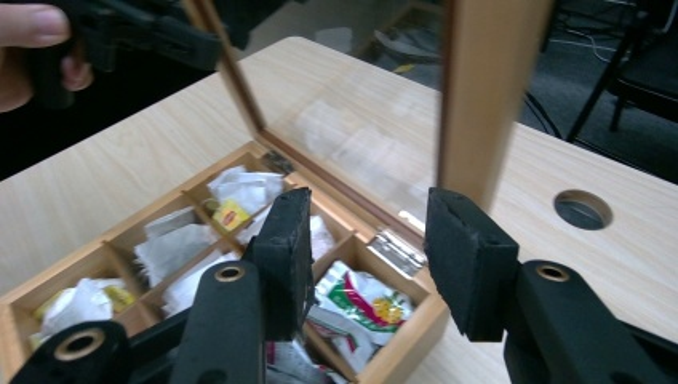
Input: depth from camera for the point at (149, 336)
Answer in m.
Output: 0.061 m
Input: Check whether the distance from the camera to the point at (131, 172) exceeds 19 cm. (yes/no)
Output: yes
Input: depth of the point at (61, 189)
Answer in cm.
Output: 43.2 cm
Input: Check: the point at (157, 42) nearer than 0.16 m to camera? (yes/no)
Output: no
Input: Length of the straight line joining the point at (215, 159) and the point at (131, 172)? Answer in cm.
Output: 10.9 cm
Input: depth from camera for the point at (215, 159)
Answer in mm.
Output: 438 mm
